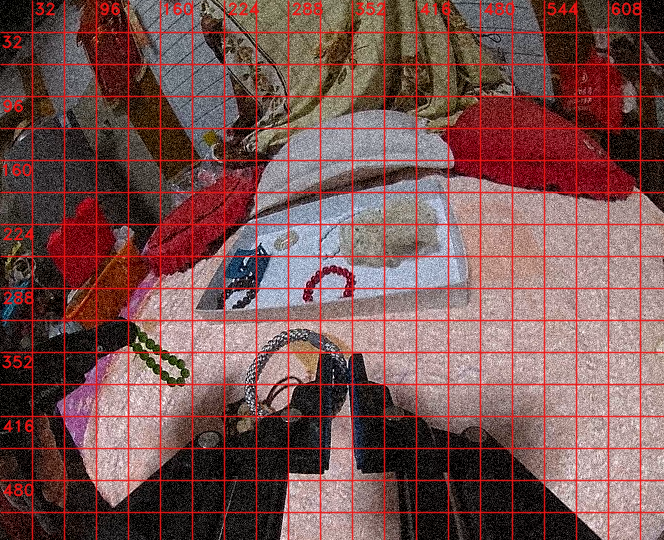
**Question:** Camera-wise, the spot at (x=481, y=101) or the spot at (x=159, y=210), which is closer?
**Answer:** spot at (x=481, y=101)

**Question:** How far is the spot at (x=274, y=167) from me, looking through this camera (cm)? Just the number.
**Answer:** 51.7

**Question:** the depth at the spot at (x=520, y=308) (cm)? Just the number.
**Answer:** 19.9

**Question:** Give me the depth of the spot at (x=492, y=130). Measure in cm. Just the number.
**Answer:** 36.5

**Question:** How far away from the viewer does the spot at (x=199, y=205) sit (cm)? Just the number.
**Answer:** 55.2

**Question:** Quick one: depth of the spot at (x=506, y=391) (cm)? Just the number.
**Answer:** 15.5

